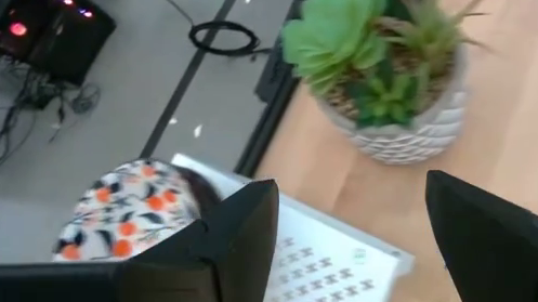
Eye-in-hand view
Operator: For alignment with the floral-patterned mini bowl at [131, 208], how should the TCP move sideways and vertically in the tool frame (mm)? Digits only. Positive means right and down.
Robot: -142, 86
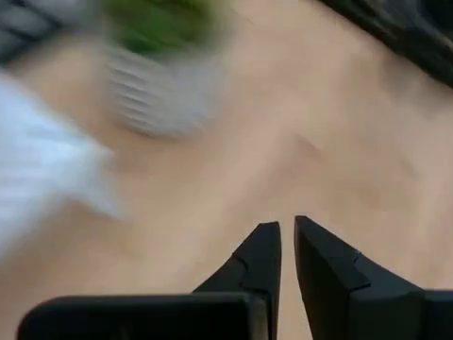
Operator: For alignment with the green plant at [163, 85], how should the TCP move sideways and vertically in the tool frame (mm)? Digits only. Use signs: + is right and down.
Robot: -92, -36
